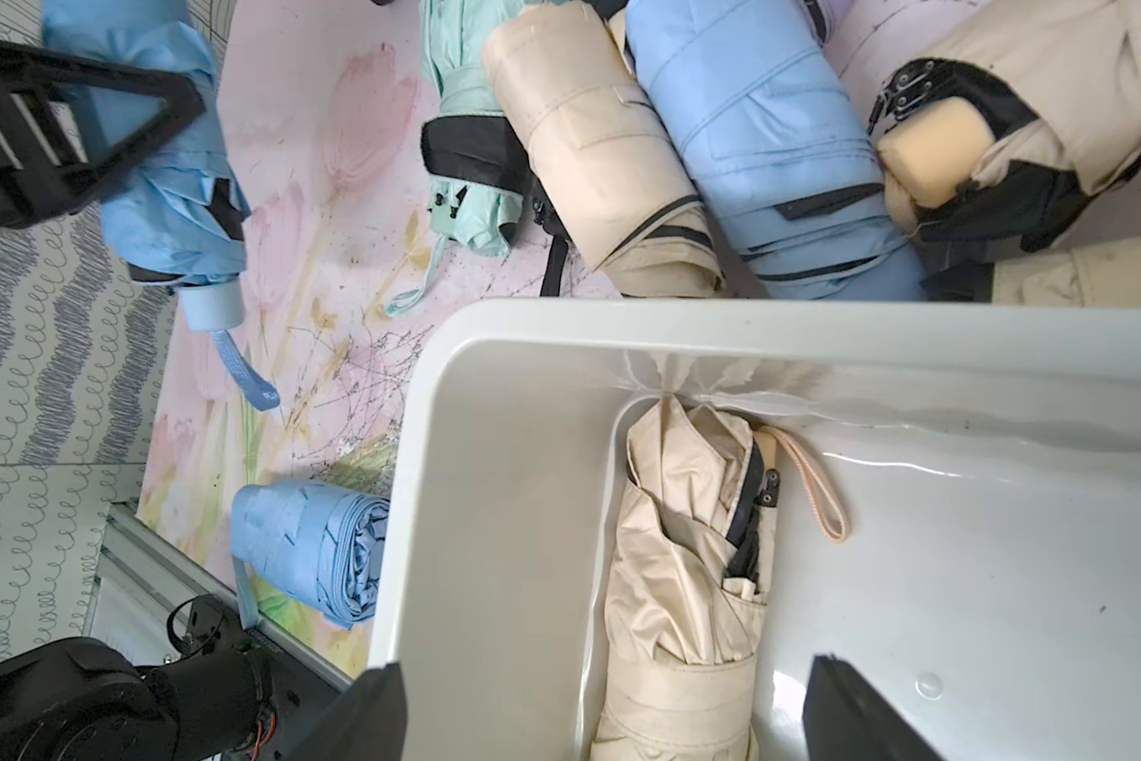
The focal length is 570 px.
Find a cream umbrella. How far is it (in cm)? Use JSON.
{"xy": [603, 158], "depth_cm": 22.4}
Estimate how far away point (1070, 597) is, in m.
0.201
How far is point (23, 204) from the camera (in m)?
0.241
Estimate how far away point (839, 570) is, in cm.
23.8
